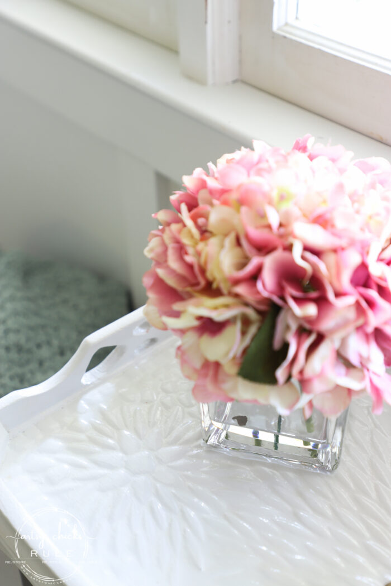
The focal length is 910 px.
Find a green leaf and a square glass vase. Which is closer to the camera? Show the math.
Green leaf: pixel (263, 352), depth: about 52.7 cm
Square glass vase: pixel (274, 435), depth: about 68.2 cm
Depths: 52.7 < 68.2
Answer: green leaf
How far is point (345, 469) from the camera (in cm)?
68.6
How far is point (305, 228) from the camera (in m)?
0.52
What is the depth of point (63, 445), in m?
0.71
